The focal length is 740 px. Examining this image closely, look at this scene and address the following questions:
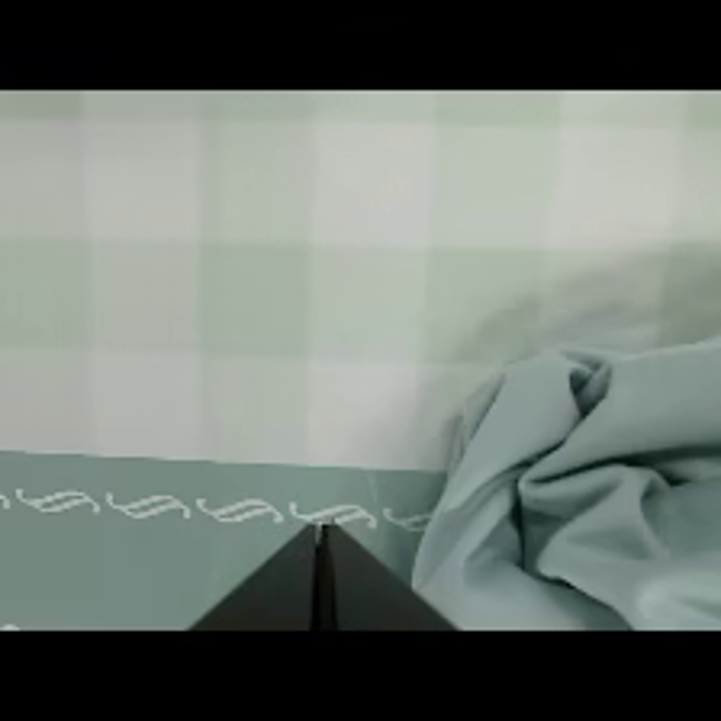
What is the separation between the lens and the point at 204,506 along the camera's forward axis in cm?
28.7

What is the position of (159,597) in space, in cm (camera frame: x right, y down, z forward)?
(-6.2, 8.0, 29.9)

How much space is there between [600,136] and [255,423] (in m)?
0.156

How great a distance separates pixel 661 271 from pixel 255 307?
14.3 centimetres

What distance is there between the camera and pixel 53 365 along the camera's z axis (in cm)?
28.0

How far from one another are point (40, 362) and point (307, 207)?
0.117 metres

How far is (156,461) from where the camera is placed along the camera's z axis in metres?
0.284

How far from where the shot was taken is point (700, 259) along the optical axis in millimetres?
255

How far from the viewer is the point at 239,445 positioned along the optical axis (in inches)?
11.07

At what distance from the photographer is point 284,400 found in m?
0.276

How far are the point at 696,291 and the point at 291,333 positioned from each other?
5.62 inches

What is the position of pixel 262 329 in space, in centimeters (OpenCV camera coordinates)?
(-1.9, -2.6, 27.0)

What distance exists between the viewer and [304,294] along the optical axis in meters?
0.268

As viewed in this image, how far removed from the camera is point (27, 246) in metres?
0.271

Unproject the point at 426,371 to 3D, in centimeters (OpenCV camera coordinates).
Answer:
(4.2, -1.1, 27.0)

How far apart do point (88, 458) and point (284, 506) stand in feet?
0.257

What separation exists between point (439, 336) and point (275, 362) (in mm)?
61

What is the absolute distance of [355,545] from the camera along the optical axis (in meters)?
0.177
